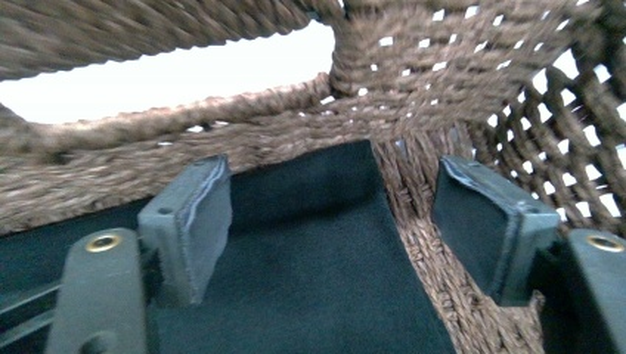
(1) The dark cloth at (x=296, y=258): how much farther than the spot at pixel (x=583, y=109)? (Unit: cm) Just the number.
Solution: 3.2
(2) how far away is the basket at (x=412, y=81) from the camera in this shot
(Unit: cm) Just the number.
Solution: 11.0
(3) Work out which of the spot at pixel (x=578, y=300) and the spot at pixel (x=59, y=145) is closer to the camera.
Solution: spot at pixel (x=578, y=300)
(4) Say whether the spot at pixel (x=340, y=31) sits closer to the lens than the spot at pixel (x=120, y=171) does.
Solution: Yes.
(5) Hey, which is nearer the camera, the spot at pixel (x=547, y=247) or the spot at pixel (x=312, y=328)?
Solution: spot at pixel (x=547, y=247)
